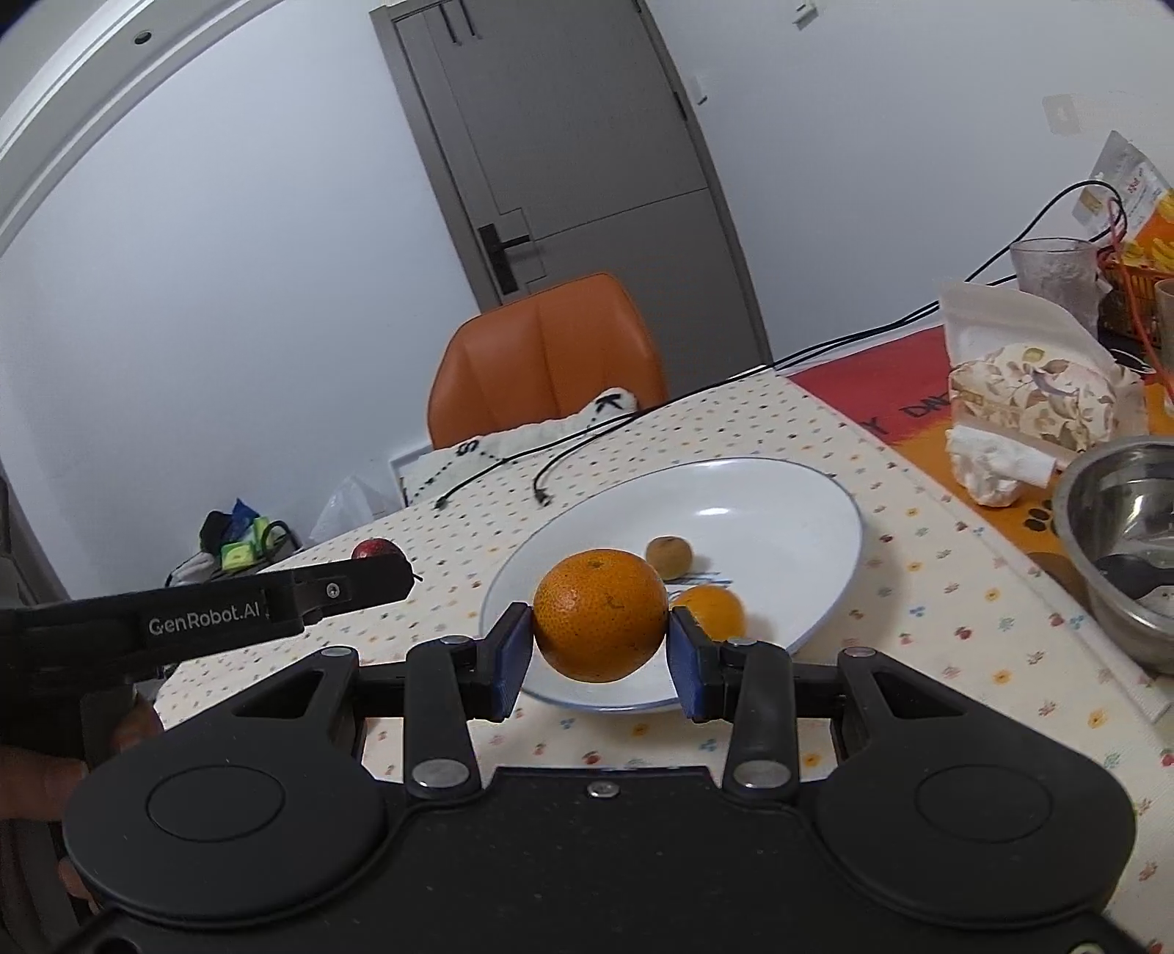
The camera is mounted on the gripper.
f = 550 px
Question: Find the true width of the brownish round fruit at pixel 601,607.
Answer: Just about 3.4 centimeters.

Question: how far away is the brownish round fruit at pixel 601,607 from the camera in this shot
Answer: That's 13.2 centimeters.

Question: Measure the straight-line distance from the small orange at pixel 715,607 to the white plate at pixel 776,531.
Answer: Estimated: 9.6 centimeters.

